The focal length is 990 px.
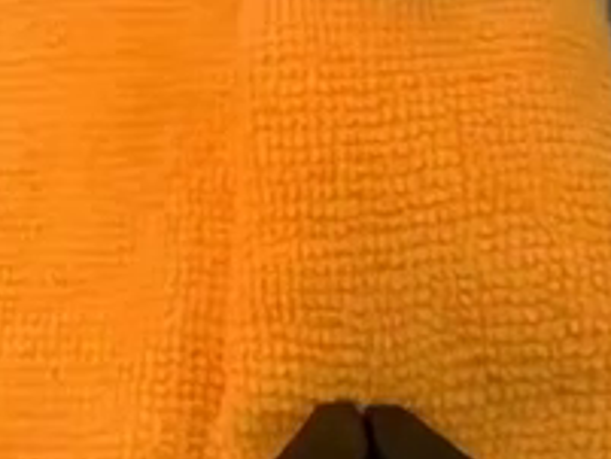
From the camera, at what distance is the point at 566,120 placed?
0.386 ft

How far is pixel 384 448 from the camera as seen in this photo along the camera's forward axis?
0.093 metres

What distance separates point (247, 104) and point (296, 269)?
0.076 ft

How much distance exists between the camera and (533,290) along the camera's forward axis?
0.353 ft

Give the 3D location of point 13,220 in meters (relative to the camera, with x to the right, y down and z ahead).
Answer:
(-0.037, -0.001, 0.125)

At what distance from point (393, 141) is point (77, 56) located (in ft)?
0.163

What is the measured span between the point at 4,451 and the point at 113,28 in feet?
0.202

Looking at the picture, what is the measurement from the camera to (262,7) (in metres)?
0.126

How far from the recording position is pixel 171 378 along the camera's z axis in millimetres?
115

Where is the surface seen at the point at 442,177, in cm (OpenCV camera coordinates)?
(1.5, -0.6, 11.3)

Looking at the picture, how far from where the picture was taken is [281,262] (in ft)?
0.365

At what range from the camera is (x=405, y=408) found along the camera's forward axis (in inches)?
4.06

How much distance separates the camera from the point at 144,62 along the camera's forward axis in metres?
0.138

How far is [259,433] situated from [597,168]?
49 mm

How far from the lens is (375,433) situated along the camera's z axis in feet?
0.319

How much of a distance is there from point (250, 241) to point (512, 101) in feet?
0.114

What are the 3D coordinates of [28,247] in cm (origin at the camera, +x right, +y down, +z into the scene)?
(-3.5, 0.2, 12.3)

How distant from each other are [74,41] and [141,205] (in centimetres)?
2.8
